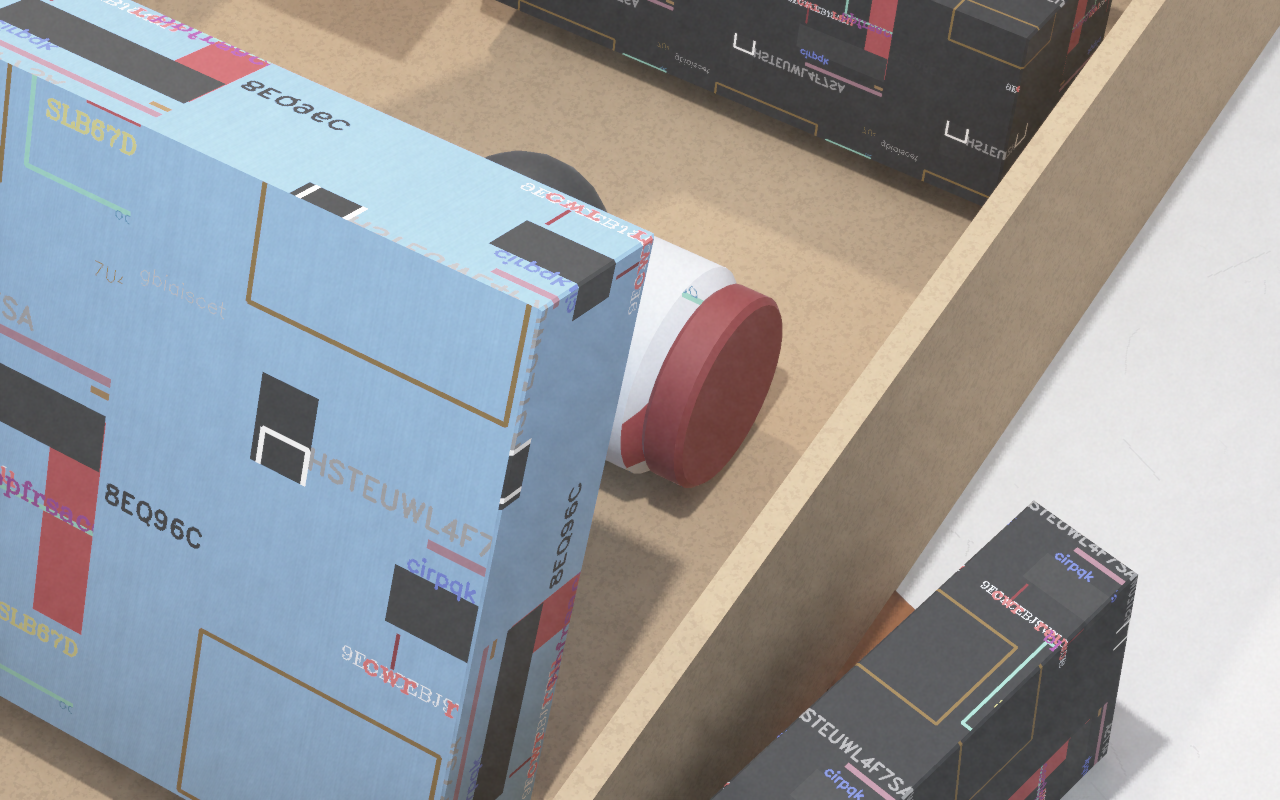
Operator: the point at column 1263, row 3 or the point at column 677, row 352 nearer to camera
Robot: point at column 677, row 352
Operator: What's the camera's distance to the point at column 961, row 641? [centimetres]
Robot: 82
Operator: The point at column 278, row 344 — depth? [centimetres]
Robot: 80
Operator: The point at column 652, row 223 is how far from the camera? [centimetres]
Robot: 105
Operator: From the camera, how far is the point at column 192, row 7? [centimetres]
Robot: 112
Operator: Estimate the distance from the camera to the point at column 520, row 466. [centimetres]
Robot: 78
